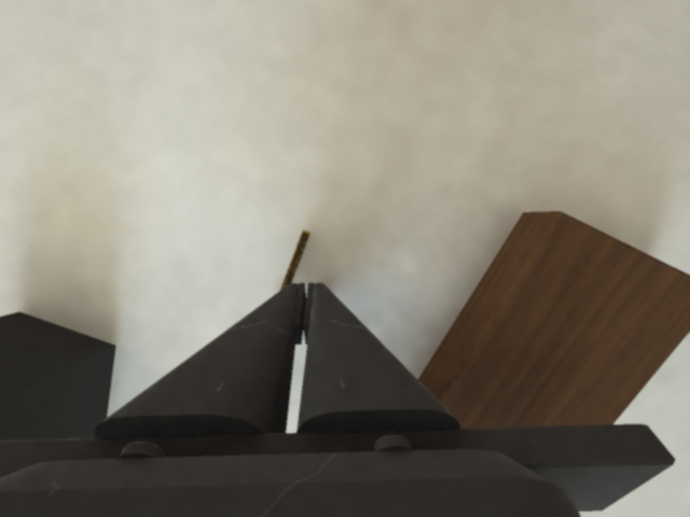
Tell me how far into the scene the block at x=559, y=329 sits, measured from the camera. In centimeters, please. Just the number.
6.8

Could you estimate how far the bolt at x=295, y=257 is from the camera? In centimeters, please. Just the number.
9.2

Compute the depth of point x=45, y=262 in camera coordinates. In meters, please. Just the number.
0.111

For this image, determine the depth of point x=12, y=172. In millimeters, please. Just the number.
108

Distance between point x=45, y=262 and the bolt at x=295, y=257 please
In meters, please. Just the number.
0.098

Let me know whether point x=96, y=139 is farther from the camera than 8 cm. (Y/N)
Y

